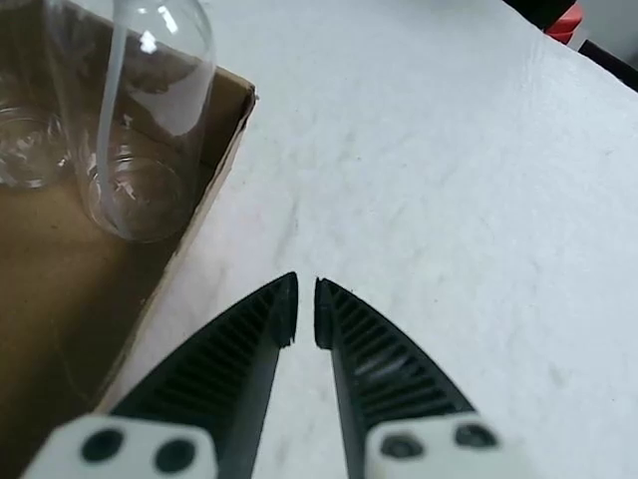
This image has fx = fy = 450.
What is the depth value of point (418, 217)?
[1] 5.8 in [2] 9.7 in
2
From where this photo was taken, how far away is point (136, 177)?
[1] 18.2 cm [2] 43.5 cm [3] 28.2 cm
1
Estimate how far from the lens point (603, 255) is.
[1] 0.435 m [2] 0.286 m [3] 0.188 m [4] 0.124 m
2
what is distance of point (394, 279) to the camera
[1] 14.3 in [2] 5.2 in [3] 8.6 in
3
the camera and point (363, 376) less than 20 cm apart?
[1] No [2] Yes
2
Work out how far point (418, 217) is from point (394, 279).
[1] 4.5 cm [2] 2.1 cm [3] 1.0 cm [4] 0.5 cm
1
